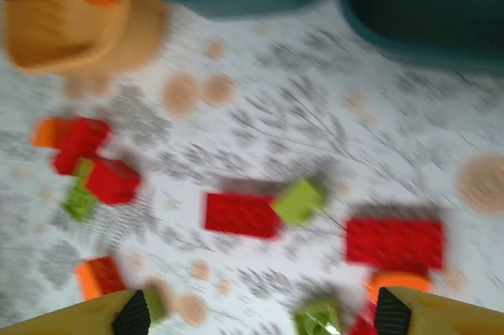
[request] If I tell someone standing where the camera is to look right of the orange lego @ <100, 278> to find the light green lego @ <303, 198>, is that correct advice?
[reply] Yes
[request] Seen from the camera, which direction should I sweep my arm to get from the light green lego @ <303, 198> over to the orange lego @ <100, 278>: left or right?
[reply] Left
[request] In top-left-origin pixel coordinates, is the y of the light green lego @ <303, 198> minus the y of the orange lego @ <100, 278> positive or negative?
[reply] Negative
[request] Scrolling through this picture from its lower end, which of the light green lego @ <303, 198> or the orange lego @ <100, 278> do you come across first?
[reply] The orange lego
